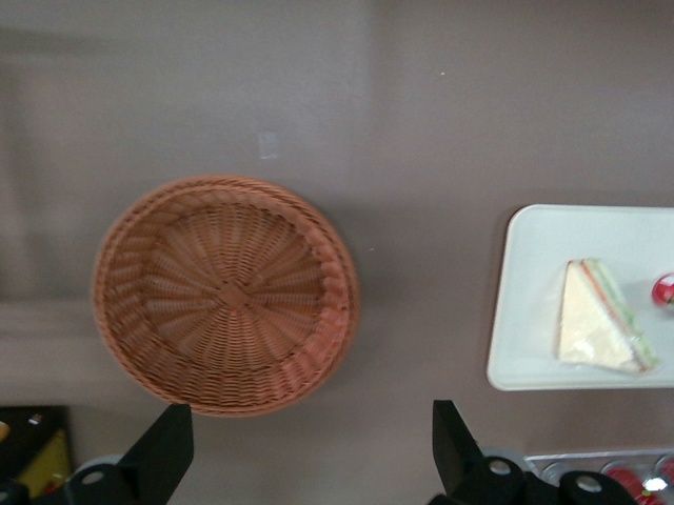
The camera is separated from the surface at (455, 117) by 486 mm.
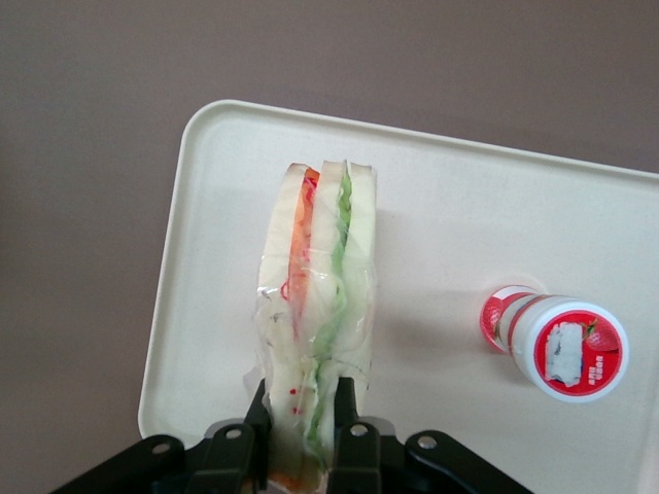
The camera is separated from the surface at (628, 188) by 281 mm.
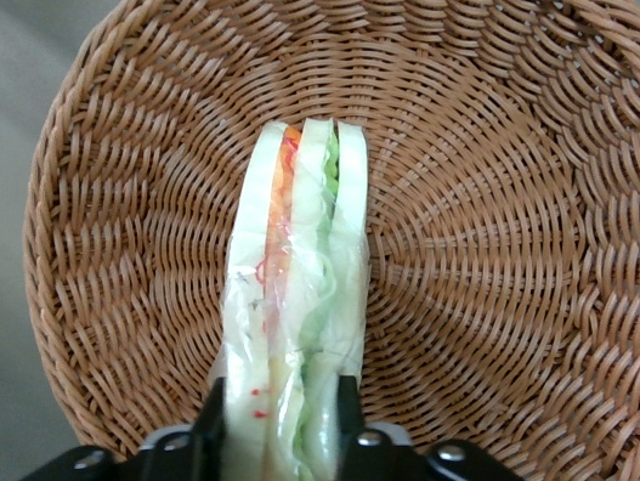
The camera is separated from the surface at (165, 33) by 207 mm.
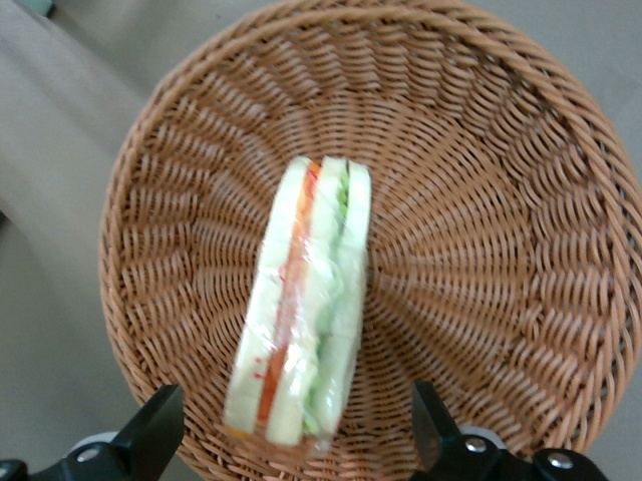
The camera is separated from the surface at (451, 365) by 240 mm.
